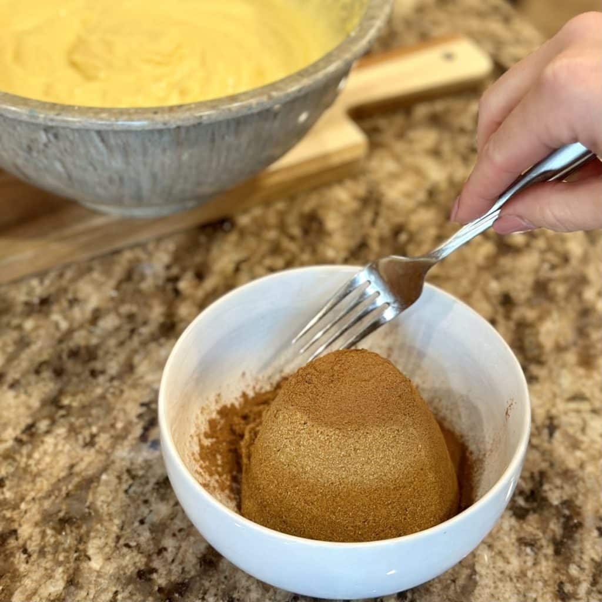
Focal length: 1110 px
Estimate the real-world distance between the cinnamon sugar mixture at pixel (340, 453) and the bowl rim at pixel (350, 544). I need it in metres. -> From the cinnamon sugar mixture at pixel (340, 453) to the bowl rim at pixel (350, 544) it is 0.043m.
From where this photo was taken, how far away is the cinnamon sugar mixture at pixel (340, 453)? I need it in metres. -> The range from the camera to the cinnamon sugar mixture at pixel (340, 453) is 0.417m.
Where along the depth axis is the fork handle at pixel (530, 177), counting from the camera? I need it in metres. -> Looking through the camera, the fork handle at pixel (530, 177) is about 0.431m away.
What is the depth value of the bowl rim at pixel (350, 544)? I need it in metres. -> The estimated depth of the bowl rim at pixel (350, 544) from the camera is 0.383m.
